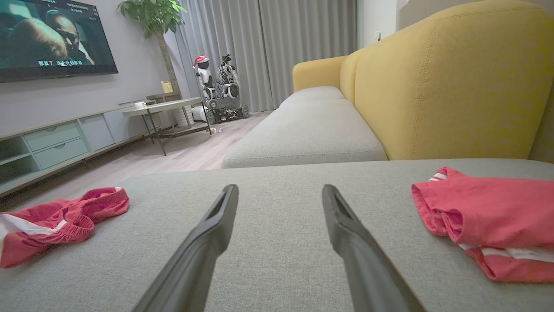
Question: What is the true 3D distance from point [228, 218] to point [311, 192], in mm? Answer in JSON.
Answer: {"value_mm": 281}

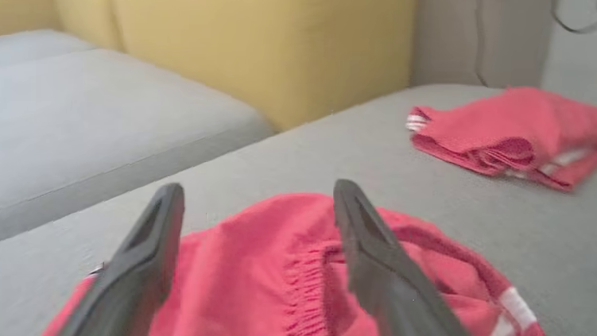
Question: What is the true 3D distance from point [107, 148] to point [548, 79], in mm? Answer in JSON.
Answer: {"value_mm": 916}

